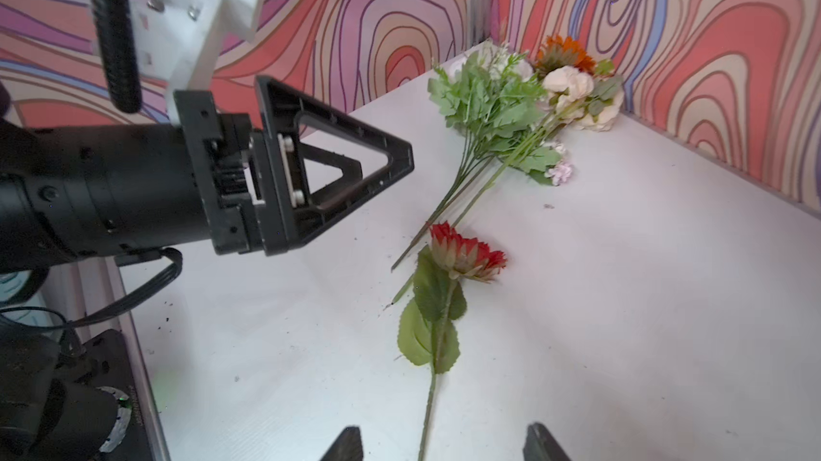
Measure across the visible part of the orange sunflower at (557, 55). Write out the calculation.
Physical size: about 7.7 cm
Edge pixels: (536, 58), (586, 53)
Size in pixels = sqrt((586 - 536)^2 + (58 - 53)^2) = 50 px
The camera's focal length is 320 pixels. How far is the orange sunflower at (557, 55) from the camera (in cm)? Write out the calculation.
Distance = focal length * physical size / size in pixels = 320 * 7.7 / 50 = 49.3 cm
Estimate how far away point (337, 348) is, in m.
0.343
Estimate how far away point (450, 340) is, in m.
0.339
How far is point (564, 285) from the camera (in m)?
0.366
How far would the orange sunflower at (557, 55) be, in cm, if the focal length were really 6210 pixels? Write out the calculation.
Distance = focal length * physical size / size in pixels = 6210 * 7.7 / 50 = 956.3 cm
